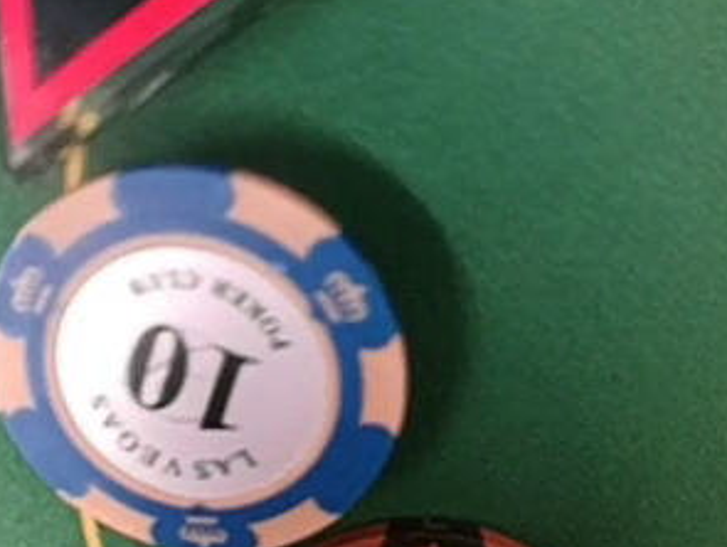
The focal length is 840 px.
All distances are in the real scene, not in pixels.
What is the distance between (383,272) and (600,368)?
0.03 meters

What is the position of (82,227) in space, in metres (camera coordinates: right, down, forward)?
(-0.025, -0.004, 0.071)

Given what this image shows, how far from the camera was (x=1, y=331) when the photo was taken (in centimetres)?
7.6

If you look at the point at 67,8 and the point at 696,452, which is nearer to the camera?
the point at 67,8

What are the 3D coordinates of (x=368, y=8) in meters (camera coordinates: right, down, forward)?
(0.000, -0.024, 0.074)

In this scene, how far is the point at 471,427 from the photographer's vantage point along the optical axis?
8.6cm

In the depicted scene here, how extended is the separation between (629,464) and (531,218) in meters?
0.03

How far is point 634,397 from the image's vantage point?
0.277ft

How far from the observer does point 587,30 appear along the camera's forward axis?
0.241 feet

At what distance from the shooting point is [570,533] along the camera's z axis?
0.09m

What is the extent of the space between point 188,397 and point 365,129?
30mm

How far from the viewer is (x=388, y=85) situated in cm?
7.6

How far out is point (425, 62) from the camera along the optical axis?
0.07 m

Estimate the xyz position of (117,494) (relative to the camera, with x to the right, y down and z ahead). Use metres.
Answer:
(-0.025, 0.022, 0.079)

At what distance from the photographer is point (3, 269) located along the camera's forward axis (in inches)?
2.90

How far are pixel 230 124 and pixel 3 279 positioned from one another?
26 millimetres

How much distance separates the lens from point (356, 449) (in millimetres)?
76

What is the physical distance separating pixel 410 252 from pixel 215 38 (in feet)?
0.09

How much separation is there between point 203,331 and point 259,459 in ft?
0.04
